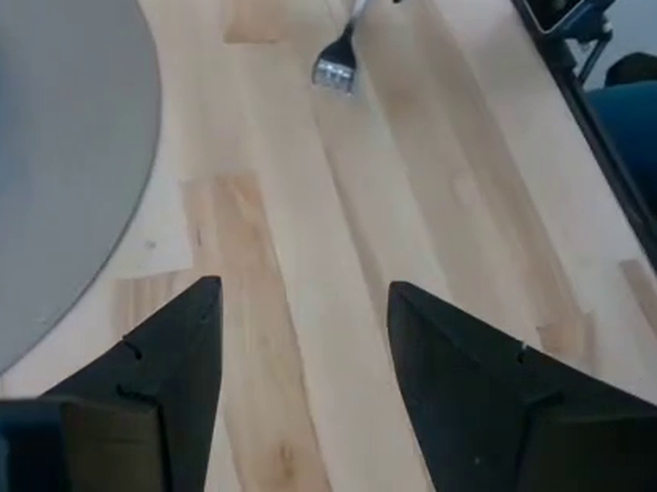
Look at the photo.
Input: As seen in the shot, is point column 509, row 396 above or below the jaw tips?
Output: below
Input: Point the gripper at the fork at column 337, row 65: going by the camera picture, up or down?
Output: up
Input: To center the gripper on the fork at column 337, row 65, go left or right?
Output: right
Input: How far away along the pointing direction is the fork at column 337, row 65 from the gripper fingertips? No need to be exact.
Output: 0.21 m
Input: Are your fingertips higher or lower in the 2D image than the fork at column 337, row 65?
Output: lower
